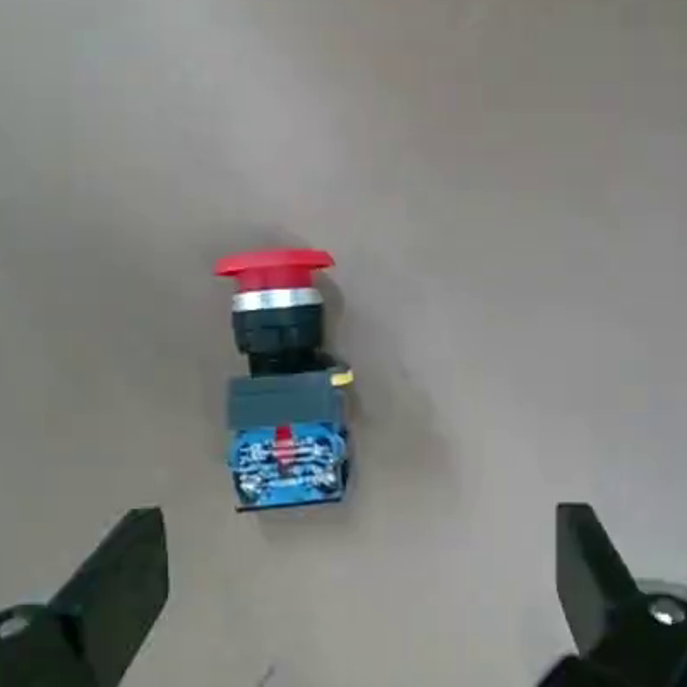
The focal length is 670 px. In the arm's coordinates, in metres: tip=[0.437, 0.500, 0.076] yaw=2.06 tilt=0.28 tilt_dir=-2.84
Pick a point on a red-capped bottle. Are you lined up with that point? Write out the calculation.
Red-capped bottle: pixel (280, 379)
Going straight down, the gripper lands at: (368, 474)
Offset right in the picture ≈ -0.026 m
Offset up in the picture ≈ 0.031 m
Picture right, in the arm's axes = (cos(yaw), sin(yaw)) = (cos(2.06), sin(2.06)) = (-0.470, 0.883)
Picture up, in the arm's axes = (-sin(yaw), cos(yaw)) = (-0.883, -0.470)
Move = offset right * picture right + offset up * picture up = -0.026 * (-0.470, 0.883) + 0.031 * (-0.883, -0.470) = (-0.015, -0.038) m
Goal = tip + move = (0.437, 0.500) + (-0.015, -0.038) = (0.422, 0.462) m
Length of the move = sqrt((-0.015)^2 + (-0.038)^2) = 0.041 m
Lined up (within 0.02 m)? 0.041 >= 0.02, so no
